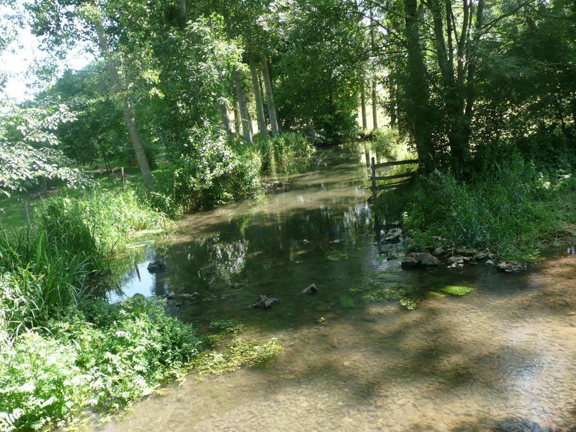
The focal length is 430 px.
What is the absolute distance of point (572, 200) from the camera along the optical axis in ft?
31.6

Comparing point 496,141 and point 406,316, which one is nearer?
point 406,316

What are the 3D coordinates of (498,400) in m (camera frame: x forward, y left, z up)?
(4.13, -2.05, -1.80)

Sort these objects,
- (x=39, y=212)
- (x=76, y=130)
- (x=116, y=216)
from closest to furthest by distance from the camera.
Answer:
(x=39, y=212) < (x=116, y=216) < (x=76, y=130)

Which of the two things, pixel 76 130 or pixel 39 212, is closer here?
pixel 39 212

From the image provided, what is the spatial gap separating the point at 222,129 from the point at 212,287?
9233 mm

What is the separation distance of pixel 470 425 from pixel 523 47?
1175 cm

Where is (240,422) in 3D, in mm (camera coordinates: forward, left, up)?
(4272, 471, -2061)

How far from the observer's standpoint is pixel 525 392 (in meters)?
4.21

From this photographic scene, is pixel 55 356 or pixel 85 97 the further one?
pixel 85 97

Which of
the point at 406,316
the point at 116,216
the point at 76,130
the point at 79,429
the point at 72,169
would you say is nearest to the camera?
the point at 79,429

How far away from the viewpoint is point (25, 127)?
764 centimetres

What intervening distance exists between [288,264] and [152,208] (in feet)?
23.2

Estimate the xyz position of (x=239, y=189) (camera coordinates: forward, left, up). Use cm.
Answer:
(1803, 205, 112)

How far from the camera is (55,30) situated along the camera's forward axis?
1724 centimetres

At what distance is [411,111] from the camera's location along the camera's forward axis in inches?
497

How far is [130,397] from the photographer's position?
475 cm

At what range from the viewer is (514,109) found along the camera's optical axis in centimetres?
1231

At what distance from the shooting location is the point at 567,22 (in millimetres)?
11991

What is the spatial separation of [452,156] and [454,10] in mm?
4813

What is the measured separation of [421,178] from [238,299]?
727 centimetres

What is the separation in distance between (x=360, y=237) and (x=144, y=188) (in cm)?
870

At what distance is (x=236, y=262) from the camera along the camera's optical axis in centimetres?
985
